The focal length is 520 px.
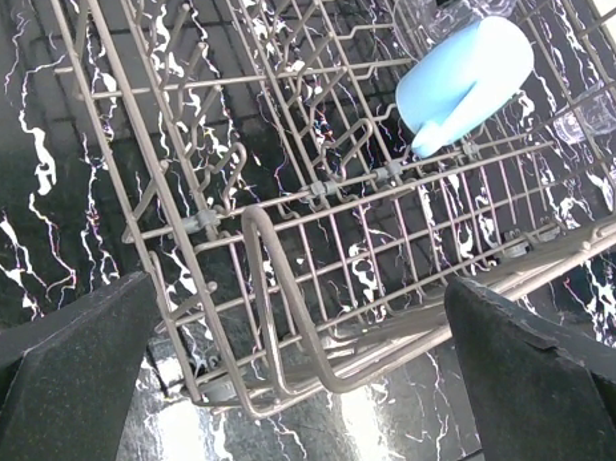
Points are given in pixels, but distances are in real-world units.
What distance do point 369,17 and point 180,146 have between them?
301 mm

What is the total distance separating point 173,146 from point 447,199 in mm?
282

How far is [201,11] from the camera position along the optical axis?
0.48 metres

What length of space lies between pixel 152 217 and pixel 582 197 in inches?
20.57

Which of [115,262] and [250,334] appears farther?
[250,334]

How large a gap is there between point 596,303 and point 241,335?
42.9 cm

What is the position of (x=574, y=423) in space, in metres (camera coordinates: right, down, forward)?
(0.042, 0.030, 0.082)

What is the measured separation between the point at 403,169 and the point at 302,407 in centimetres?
24.3

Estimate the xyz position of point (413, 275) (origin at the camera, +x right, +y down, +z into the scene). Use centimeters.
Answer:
(9.9, 4.2, 48.9)

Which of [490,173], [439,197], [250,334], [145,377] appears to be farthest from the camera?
[490,173]

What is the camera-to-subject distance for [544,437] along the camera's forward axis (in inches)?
3.62

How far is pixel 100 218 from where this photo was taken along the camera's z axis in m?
0.38

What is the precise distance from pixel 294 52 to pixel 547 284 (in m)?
0.37

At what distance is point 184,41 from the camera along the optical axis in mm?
459

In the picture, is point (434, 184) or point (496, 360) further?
point (434, 184)

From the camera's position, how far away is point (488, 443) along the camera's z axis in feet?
0.39

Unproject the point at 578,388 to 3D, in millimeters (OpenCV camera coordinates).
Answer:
(42, 25, 81)

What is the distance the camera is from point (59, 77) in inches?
15.71

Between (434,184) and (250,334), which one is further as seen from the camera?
(434,184)

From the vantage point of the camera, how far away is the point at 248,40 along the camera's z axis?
1.604 feet

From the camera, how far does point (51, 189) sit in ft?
1.22

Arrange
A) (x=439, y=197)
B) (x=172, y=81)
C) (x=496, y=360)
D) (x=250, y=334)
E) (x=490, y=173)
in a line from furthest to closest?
(x=490, y=173)
(x=439, y=197)
(x=172, y=81)
(x=250, y=334)
(x=496, y=360)

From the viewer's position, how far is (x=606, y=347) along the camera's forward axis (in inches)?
3.65
